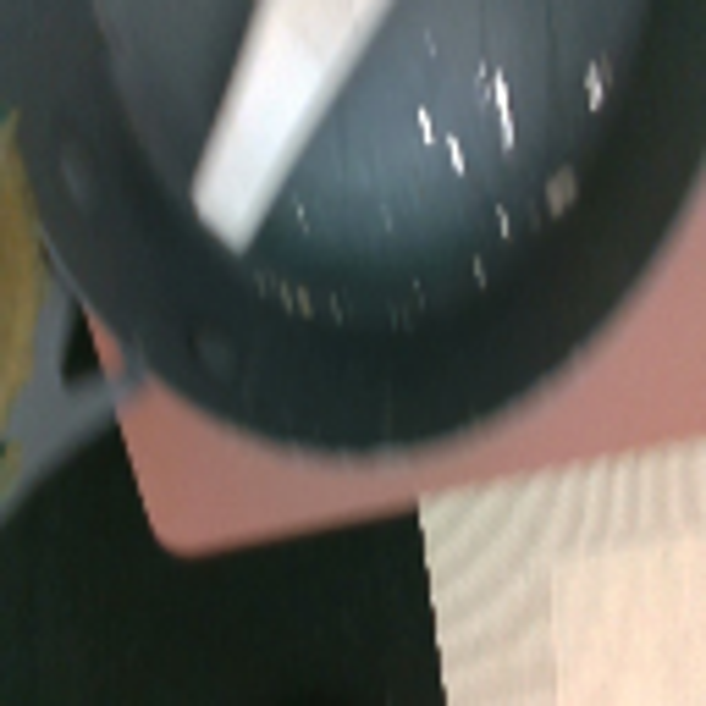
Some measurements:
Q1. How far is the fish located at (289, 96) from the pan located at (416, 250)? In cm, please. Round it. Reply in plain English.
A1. Going straight from the fish located at (289, 96) to the pan located at (416, 250) covers 5 cm.

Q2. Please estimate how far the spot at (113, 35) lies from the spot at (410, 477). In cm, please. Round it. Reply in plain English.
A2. A straight line from the spot at (113, 35) to the spot at (410, 477) would be 11 cm long.

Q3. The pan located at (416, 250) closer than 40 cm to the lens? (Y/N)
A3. Y

